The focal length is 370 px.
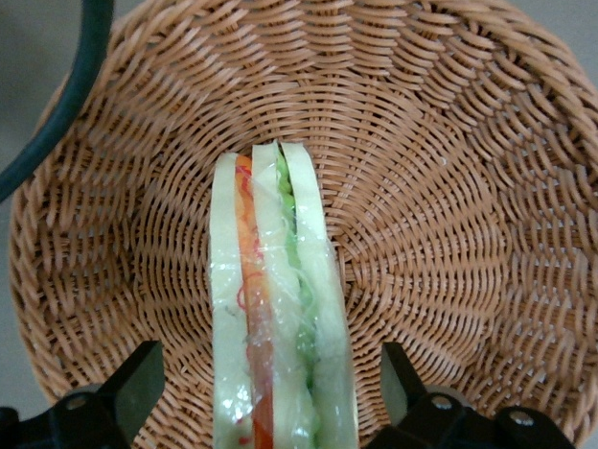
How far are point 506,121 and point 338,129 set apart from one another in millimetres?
81

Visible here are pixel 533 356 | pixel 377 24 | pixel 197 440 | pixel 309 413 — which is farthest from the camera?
pixel 197 440

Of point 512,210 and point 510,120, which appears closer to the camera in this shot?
point 510,120

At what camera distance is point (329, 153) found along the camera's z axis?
0.658 feet

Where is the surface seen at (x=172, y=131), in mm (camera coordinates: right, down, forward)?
(-69, -51, 205)

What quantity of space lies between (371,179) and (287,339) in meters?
0.105

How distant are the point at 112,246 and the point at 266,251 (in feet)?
0.360

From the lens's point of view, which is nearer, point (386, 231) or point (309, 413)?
point (309, 413)

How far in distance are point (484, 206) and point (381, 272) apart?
0.218 feet

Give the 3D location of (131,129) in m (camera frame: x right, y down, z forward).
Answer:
(-0.085, -0.048, 0.189)

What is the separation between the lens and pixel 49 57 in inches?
8.45

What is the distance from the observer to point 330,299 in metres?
0.144

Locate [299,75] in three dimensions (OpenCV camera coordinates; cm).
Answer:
(0.0, -7.8, 19.6)

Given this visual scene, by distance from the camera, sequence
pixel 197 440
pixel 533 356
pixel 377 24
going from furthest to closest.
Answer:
pixel 197 440 > pixel 533 356 > pixel 377 24

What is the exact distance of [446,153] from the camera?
19.8 cm

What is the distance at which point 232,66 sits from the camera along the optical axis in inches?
7.42

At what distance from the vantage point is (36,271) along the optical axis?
181mm

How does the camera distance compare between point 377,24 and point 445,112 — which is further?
point 445,112

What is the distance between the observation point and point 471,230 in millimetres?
202

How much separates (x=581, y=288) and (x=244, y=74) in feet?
0.645

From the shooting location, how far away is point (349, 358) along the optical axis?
0.136 metres

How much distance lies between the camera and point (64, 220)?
0.605ft

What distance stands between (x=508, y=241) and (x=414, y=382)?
126 millimetres
